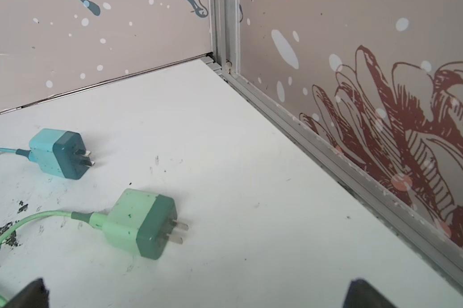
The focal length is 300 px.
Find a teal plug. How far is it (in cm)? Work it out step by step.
Position in the image: (58, 152)
Endpoints: (36, 135), (86, 170)
Span in pixels = sqrt((86 - 36)^2 + (170 - 135)^2) = 61 px
Actual span ≈ 5.7 cm
Depth = focal length * actual span / span in pixels = 300 * 5.7 / 61 = 28.0 cm
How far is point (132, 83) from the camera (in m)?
0.451
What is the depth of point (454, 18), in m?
0.216
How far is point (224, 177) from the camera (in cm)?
28.7
